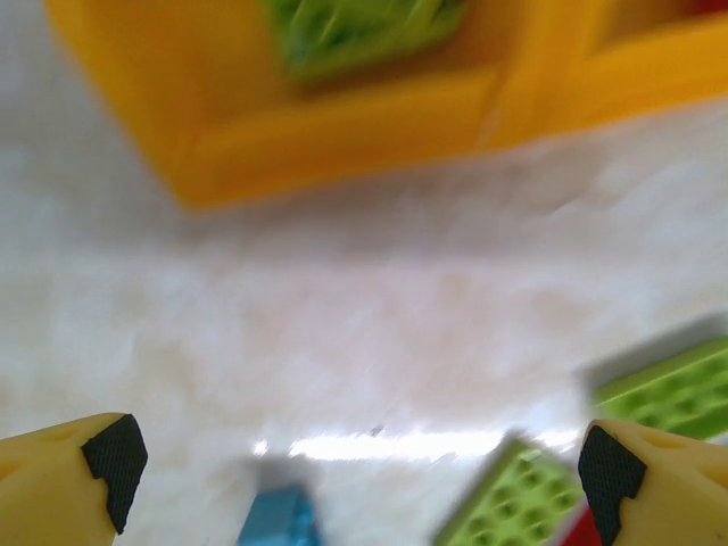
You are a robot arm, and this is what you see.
The gripper is, relative to the lime-green lego at column 519, row 501 in this image, on the left.
Left/right direction to push the lime-green lego at column 519, row 501 to the orange bin at column 341, row 125: left.
The lime-green lego at column 519, row 501 is the target; the vertical direction the orange bin at column 341, row 125 needs to travel in the image is down.
